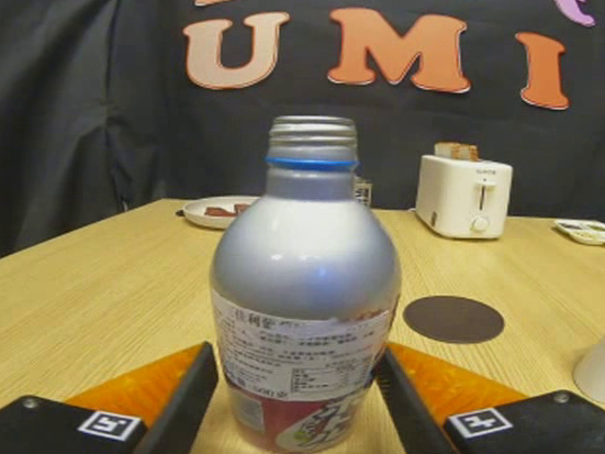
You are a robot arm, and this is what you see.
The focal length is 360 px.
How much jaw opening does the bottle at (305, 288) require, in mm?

67mm

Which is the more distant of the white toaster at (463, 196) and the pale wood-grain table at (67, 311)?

the white toaster

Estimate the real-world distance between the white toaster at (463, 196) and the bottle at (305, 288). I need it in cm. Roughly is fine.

51cm

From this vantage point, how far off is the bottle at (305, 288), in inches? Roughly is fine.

4in

